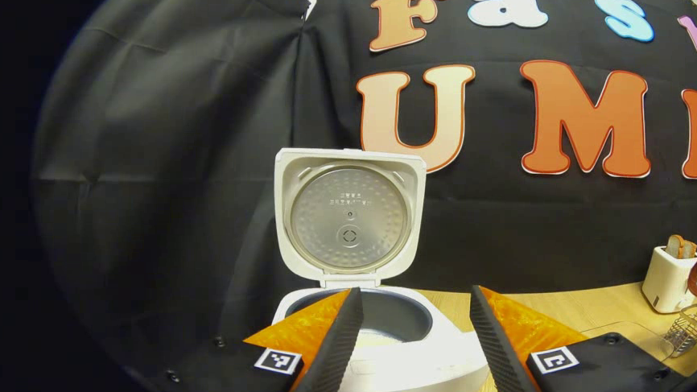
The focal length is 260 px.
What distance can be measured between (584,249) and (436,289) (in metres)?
0.44

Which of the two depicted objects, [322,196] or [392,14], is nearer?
[322,196]

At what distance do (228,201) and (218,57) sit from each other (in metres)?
0.49

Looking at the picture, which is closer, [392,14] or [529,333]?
[529,333]

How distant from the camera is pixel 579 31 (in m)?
0.32

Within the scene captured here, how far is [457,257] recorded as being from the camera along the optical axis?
0.62 metres

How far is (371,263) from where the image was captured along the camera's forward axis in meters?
0.46

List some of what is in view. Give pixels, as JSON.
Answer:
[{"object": "toaster", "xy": [668, 278]}, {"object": "white rice cooker", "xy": [414, 371]}, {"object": "wire chopstick holder", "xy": [688, 329]}]

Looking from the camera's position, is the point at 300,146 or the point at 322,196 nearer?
the point at 322,196

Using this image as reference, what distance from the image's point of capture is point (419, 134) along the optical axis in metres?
0.61

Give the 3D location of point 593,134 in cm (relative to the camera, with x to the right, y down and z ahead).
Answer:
(52.9, -15.4, 35.8)

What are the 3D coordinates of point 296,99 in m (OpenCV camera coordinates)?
(-0.202, -0.382, 0.856)

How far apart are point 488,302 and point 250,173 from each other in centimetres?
75.3

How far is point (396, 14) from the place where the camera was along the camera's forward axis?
640 mm

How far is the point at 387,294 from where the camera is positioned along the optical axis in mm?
416

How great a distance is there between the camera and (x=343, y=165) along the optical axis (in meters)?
0.39

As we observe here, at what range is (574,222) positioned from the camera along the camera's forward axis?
1.452 feet

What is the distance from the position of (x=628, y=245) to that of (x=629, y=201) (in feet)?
0.46
